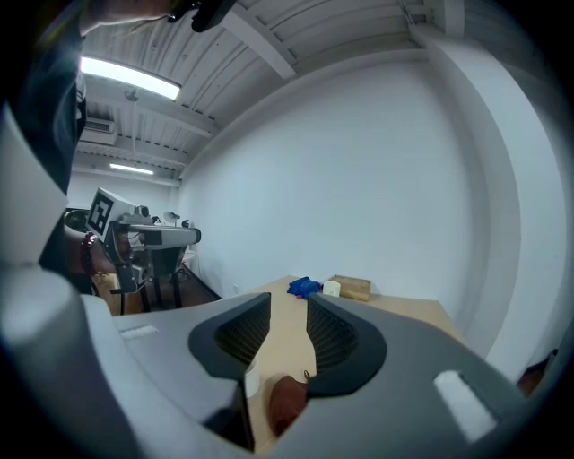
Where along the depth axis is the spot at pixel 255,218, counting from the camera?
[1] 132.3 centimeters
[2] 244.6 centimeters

1

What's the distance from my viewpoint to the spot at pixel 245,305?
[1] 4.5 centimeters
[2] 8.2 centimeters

2

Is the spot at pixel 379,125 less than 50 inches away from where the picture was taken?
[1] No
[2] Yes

2

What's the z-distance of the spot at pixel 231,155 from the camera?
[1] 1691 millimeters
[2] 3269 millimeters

1

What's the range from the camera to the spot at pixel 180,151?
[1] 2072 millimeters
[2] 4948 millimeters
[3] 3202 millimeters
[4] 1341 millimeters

3

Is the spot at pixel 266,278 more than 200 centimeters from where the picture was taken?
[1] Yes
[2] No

2

